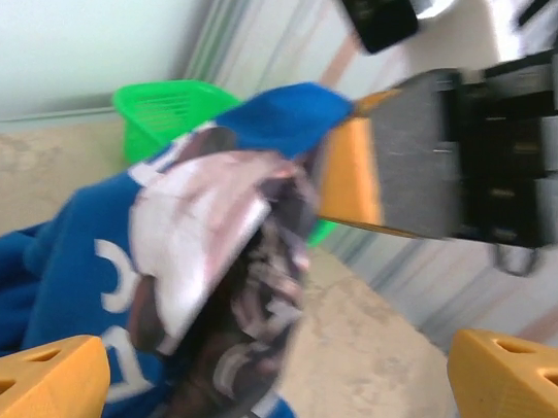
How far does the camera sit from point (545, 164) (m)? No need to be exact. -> ~0.13 m
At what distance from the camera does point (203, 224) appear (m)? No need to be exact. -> ~0.13 m
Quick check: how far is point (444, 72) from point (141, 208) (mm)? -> ~119 mm
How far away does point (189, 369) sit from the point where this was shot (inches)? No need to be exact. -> ~5 in
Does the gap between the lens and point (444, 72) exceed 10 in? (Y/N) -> N
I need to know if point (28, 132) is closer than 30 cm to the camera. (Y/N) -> N
